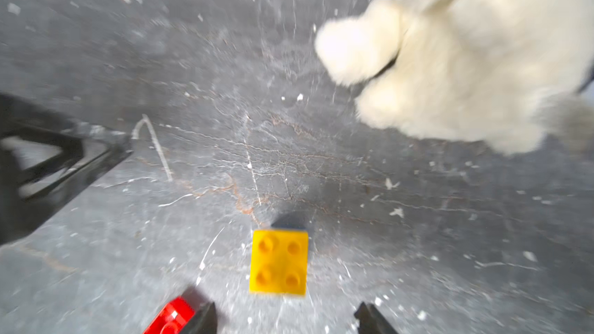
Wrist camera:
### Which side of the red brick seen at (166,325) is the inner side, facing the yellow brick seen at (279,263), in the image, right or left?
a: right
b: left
a

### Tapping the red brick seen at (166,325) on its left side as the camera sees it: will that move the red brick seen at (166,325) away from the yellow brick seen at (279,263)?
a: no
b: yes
a

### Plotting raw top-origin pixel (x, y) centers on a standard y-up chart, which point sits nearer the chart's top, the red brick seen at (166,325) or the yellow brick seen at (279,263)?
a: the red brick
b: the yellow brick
a

